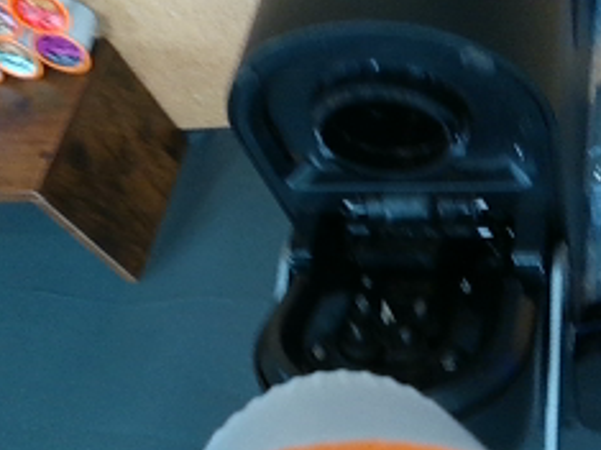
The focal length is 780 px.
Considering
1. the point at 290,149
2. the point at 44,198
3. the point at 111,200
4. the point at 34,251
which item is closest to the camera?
the point at 290,149

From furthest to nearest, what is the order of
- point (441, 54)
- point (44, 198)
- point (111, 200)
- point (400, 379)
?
point (111, 200) → point (44, 198) → point (400, 379) → point (441, 54)

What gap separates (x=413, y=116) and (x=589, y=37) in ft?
0.508

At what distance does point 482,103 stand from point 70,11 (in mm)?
466

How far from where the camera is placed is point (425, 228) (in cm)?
32.1

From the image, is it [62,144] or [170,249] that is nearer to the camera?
[62,144]

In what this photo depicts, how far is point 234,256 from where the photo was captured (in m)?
0.701

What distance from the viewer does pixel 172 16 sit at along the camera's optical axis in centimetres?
66.5

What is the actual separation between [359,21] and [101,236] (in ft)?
1.653

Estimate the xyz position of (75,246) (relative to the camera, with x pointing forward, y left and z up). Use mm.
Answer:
(775, 224, -22)

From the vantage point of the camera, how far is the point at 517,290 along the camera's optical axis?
0.981 ft

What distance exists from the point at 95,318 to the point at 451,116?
522 mm

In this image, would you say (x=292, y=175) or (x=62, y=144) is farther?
(x=62, y=144)

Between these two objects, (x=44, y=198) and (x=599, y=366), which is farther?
(x=44, y=198)

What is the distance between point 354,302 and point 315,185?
5.3 cm

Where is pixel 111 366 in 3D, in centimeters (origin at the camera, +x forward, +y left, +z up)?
(68.1, 16.6, -12.4)

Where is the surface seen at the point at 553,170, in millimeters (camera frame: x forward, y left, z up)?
(285, -91, 20)

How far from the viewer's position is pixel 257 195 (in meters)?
0.731

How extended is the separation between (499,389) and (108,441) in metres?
0.453

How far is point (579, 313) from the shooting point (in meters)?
0.355

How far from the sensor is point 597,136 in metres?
0.408

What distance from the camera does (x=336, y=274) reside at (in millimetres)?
340

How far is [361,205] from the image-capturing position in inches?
13.10
